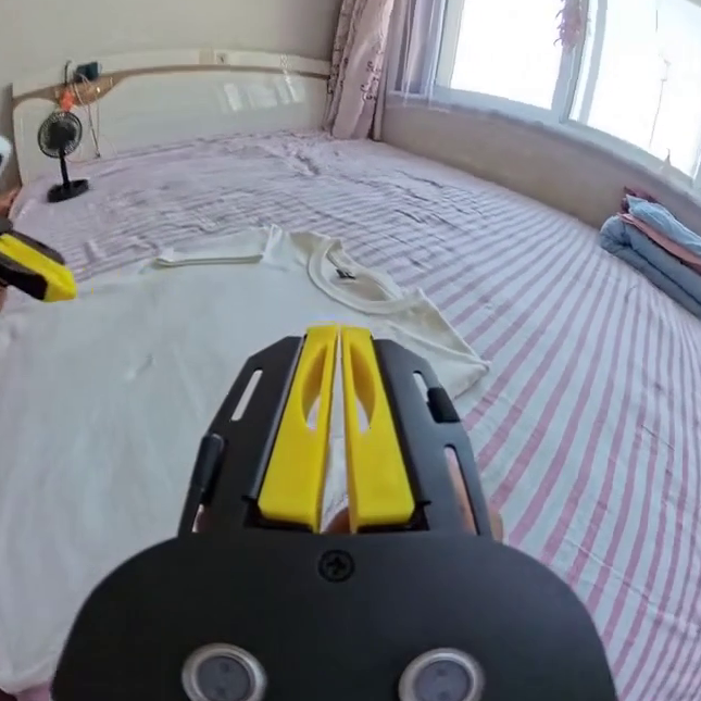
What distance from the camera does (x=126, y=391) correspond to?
0.319m

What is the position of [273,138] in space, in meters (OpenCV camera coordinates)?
(-0.499, -1.380, 1.666)

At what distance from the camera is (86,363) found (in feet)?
1.091

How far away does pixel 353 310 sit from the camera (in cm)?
49.3

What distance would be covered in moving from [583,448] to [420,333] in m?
0.297

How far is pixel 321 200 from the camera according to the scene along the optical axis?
0.907 metres

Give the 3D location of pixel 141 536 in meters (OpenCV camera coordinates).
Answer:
(-0.190, 0.176, 0.214)

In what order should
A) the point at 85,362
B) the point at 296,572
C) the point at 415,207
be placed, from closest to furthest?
the point at 296,572, the point at 85,362, the point at 415,207

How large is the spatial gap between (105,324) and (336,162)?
135.7cm

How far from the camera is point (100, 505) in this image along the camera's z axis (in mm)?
220

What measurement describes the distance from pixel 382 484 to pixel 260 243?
0.636 meters

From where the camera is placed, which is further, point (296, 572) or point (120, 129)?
point (120, 129)

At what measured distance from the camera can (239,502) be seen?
61 millimetres

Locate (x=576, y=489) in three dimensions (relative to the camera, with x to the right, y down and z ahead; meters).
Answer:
(0.278, 0.174, 0.296)

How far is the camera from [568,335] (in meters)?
0.532

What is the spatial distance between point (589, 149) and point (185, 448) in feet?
7.012

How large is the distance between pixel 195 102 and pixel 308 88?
90.3 cm

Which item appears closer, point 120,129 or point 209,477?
point 209,477

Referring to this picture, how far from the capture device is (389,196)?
1.011 metres

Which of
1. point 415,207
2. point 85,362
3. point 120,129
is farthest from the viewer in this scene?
point 120,129

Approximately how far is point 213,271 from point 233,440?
21.14 inches

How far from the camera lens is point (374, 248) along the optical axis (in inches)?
26.70

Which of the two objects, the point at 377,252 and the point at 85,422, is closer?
the point at 85,422
